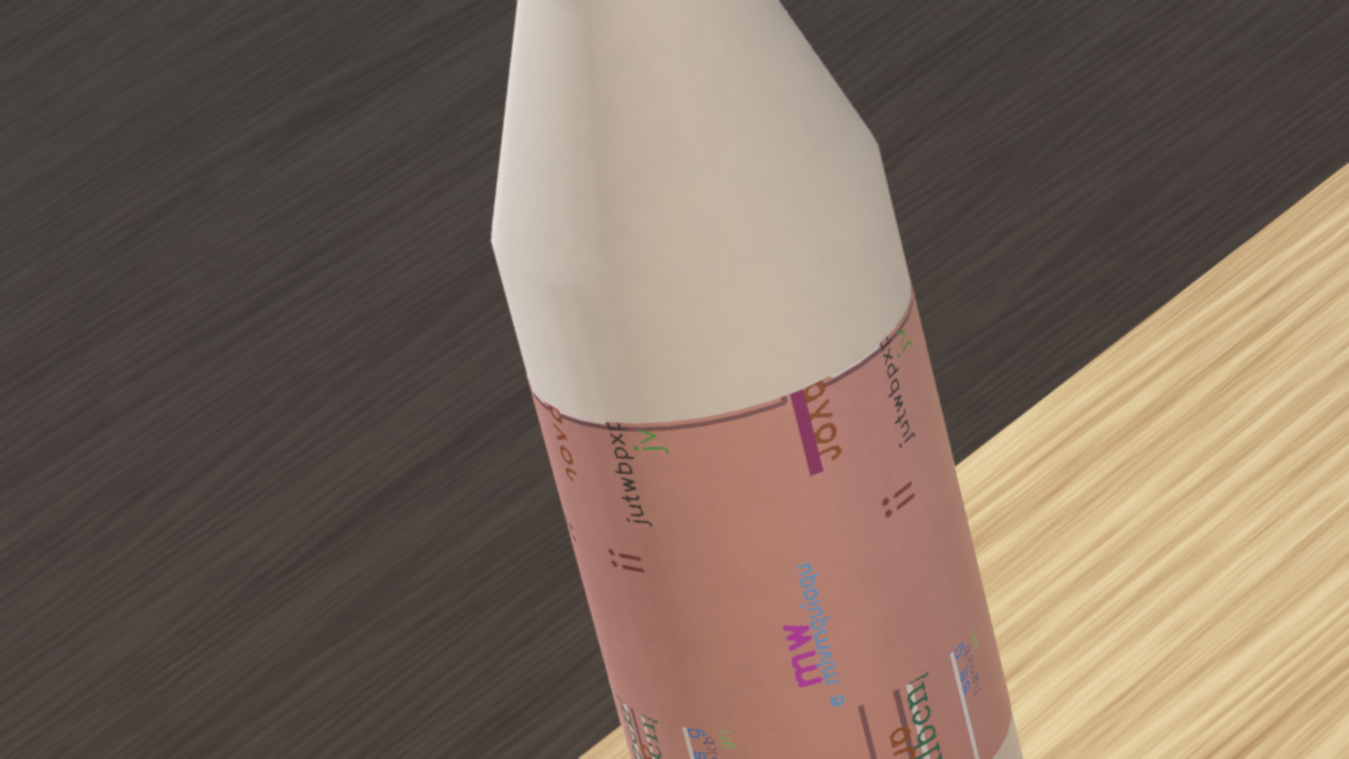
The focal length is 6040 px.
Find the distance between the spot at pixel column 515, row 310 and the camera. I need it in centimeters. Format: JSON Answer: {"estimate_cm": 90.7}
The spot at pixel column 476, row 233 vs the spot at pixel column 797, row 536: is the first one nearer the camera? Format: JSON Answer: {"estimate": false}
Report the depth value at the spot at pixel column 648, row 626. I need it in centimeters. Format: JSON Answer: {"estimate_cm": 91.7}
